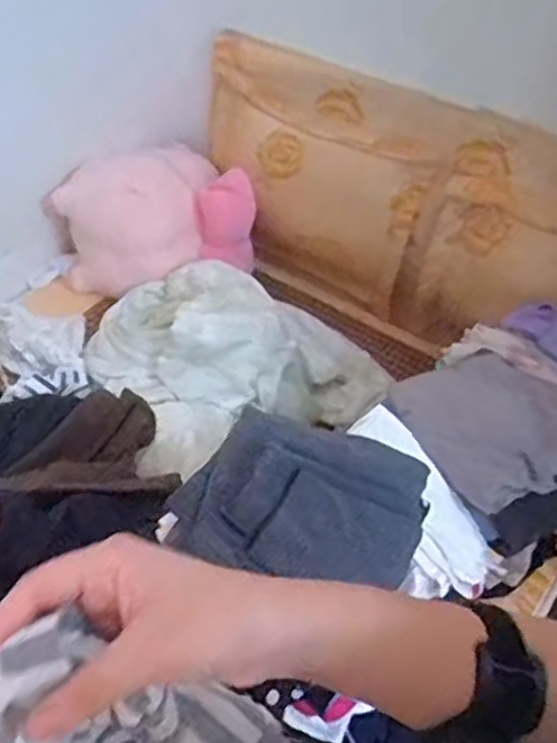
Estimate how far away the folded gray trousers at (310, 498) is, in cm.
82.2
